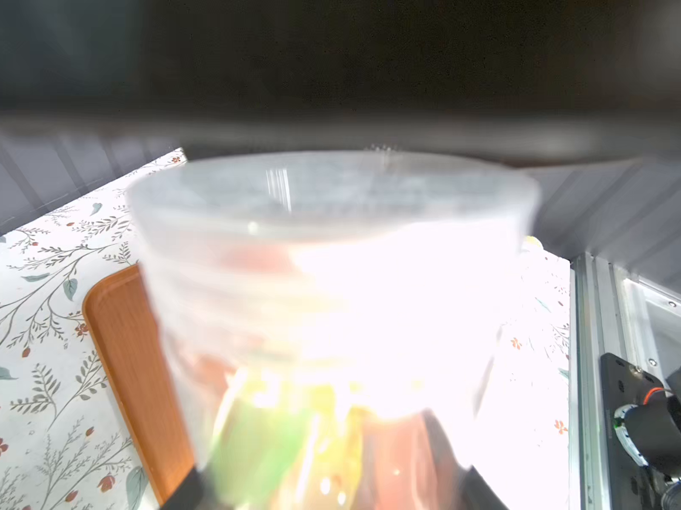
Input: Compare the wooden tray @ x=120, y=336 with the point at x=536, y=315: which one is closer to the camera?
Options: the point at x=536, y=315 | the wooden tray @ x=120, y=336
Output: the wooden tray @ x=120, y=336
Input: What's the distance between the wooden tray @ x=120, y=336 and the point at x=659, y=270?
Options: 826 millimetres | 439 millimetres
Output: 826 millimetres
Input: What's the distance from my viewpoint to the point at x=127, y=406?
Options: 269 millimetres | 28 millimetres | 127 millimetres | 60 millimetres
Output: 269 millimetres
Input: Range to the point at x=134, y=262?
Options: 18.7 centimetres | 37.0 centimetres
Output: 37.0 centimetres
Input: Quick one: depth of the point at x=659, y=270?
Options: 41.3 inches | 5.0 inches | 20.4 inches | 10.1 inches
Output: 20.4 inches
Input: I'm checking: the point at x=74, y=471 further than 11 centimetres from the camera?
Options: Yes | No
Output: Yes
